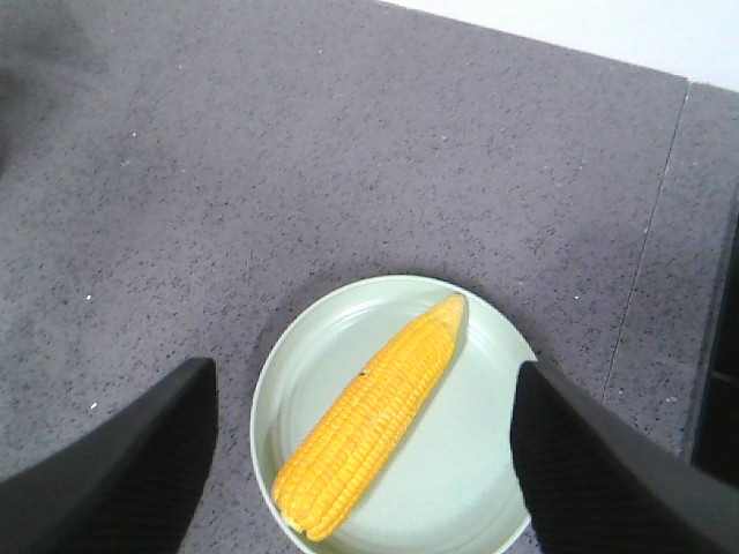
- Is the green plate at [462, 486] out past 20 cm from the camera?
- Yes
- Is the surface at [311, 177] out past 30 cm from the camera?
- Yes
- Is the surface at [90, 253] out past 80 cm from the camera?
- No
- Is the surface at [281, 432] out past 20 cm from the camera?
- Yes
